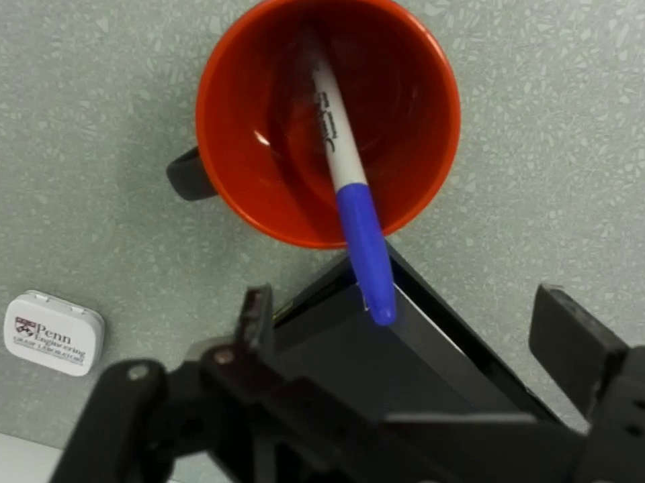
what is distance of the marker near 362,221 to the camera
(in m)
Roughly 0.170 m.
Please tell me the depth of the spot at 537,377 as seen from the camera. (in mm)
I'd say 310 mm.
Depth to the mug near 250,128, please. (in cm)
I'd say 21.9 cm.
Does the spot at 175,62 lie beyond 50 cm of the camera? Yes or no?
No.
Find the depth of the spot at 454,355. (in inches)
Estimated at 9.3 in.
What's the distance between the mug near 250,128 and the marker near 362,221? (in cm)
~8.0 cm
